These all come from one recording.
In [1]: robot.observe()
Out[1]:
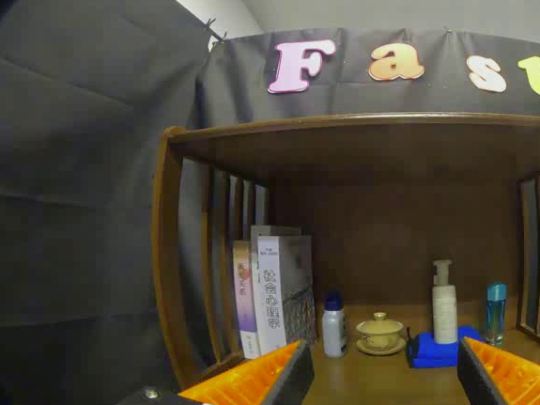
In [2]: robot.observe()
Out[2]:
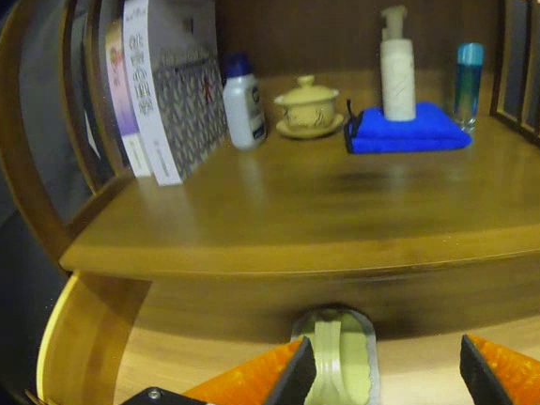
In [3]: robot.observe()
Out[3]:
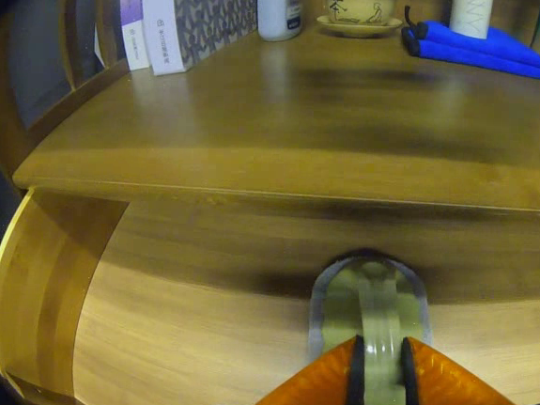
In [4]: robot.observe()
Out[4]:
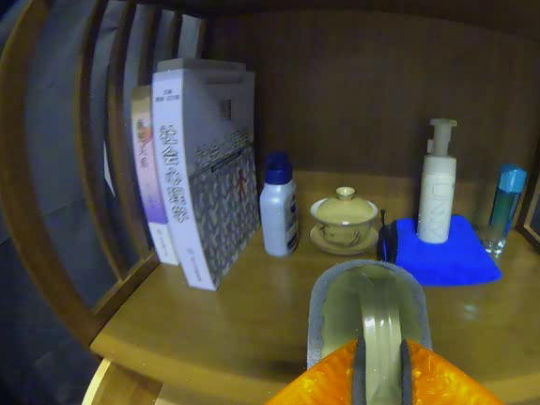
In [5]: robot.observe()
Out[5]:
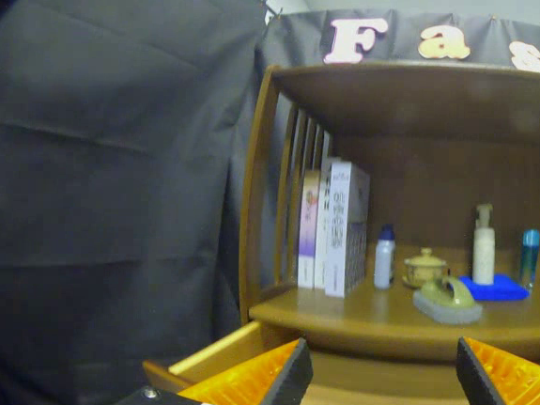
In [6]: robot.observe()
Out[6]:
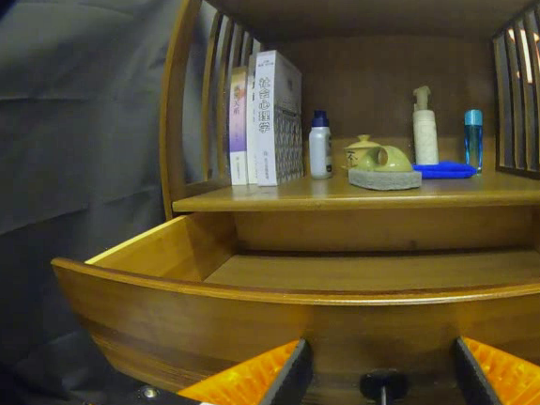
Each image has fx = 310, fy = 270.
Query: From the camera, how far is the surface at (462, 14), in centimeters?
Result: Close to 38.9 cm.
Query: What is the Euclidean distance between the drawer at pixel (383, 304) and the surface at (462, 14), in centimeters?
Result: Best guess: 60.2 cm.
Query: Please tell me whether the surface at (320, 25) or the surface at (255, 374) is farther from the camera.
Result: The surface at (320, 25) is more distant.
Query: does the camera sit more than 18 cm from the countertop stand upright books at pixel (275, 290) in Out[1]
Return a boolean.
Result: True
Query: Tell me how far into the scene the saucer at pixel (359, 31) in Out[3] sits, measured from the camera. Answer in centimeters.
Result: Approximately 24.1 cm.
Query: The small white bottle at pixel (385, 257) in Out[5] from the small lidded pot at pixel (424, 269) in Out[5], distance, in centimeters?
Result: They're about 7.7 cm apart.
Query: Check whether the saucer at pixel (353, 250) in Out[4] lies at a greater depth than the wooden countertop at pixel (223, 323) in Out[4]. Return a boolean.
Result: True
